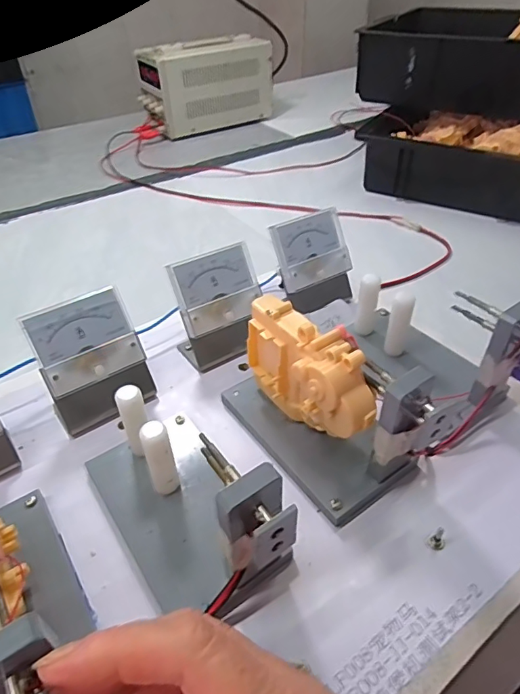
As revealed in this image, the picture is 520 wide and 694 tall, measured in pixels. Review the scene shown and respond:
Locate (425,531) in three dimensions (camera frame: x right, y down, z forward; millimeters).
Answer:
(93, 103, 265)

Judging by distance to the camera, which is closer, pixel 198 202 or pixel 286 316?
pixel 286 316

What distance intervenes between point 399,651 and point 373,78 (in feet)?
2.700

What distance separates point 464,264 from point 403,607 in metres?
0.486

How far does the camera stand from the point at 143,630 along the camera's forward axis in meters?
0.149

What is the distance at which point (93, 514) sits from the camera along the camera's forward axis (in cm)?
27.6

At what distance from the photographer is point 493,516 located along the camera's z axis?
26.9cm

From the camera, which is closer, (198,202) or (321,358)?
(321,358)

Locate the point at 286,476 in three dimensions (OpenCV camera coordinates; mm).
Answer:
(16, 80, 291)

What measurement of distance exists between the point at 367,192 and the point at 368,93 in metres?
0.181

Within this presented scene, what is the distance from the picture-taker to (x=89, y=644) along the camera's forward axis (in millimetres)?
145

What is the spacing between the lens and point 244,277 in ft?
1.205

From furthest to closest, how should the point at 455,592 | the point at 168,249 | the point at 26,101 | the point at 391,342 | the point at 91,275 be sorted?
the point at 26,101
the point at 168,249
the point at 91,275
the point at 391,342
the point at 455,592

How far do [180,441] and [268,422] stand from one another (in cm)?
5.9

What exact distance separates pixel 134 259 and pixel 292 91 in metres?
0.854

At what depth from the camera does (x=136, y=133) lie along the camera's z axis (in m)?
0.948

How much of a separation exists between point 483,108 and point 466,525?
28.42 inches

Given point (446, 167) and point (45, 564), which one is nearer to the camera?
point (45, 564)

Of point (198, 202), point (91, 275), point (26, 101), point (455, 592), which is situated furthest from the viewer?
point (26, 101)

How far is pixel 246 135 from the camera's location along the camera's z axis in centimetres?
101.7

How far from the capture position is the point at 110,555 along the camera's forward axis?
258 mm

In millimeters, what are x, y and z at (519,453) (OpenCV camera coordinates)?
(166, 68, 303)

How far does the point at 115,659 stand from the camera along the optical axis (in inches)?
5.61
